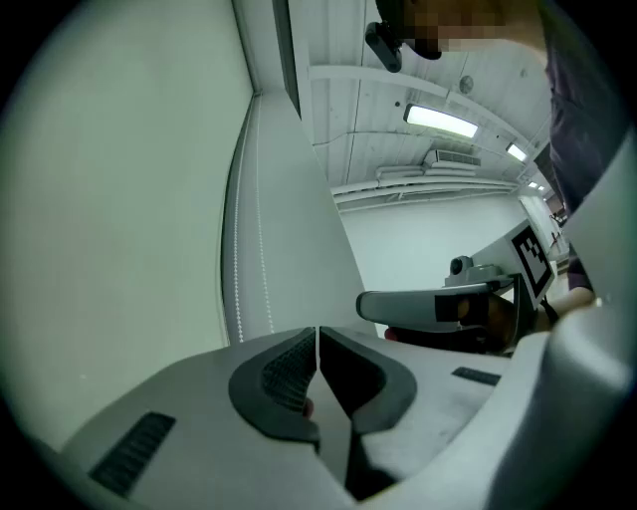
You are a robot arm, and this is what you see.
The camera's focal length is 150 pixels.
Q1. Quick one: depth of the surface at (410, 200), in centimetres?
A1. Roughly 199.2 centimetres.

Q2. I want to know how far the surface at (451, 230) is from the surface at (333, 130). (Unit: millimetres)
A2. Close to 2313 millimetres.

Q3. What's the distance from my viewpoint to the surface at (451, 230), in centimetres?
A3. Roughly 198.2 centimetres from the viewpoint.

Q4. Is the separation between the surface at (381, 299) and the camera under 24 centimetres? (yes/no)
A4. yes

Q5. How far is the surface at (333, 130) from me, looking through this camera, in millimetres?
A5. Estimated at 1290 millimetres.

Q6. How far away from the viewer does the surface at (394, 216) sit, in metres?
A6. 2.085 metres or so.

